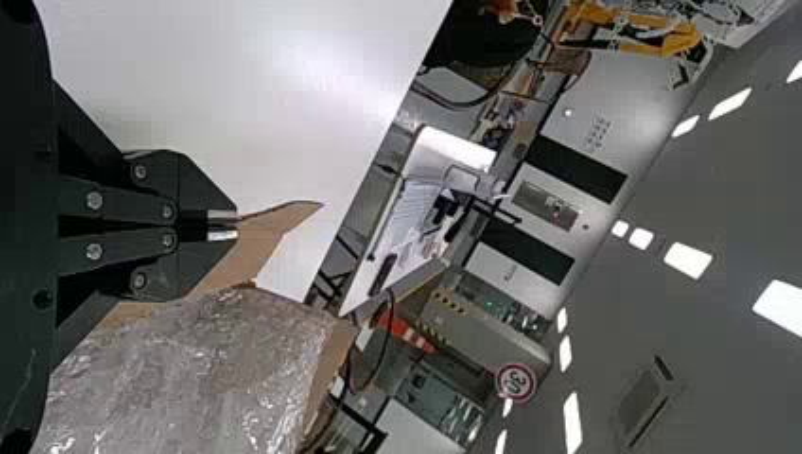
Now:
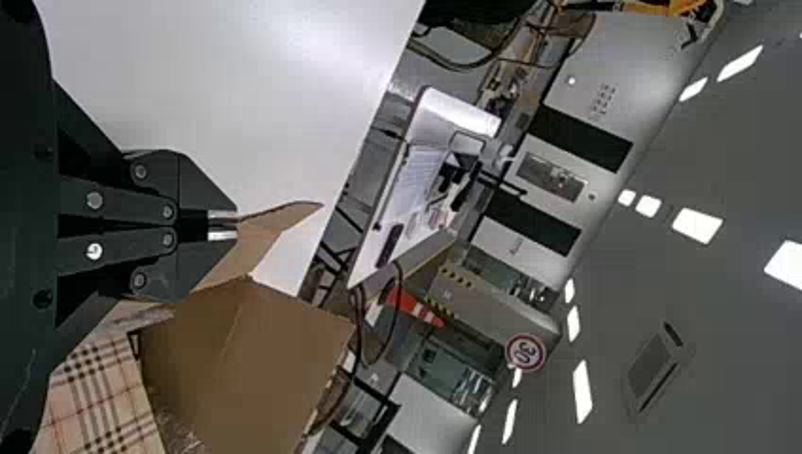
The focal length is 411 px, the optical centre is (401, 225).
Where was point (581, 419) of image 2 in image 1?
[571, 450]
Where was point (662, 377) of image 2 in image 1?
[652, 413]
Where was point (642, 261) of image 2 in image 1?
[634, 294]
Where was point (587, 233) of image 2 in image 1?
[580, 263]
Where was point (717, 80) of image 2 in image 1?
[709, 119]
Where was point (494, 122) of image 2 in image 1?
[489, 156]
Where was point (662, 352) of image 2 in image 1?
[653, 386]
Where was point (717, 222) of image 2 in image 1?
[708, 258]
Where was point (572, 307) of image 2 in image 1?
[564, 337]
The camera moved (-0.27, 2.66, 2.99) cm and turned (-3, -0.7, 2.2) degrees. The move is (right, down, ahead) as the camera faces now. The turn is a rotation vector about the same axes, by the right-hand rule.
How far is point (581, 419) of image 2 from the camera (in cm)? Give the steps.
Match in image 1: (571, 450)
Lens distortion: small
Without the rotation = (571, 450) rotated by (3, 0.7, -2.2) degrees = (580, 417)
Parallax in y = 417 − 419 = -2 px, too small to triangulate
Depth by eye ≈ 469.9 cm
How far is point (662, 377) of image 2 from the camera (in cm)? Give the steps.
Match in image 1: (652, 413)
Lens distortion: small
Without the rotation = (652, 413) rotated by (3, 0.7, -2.2) degrees = (660, 379)
Parallax in x = 660 − 662 = -2 px, too small to triangulate
Depth by eye ≈ 346.3 cm
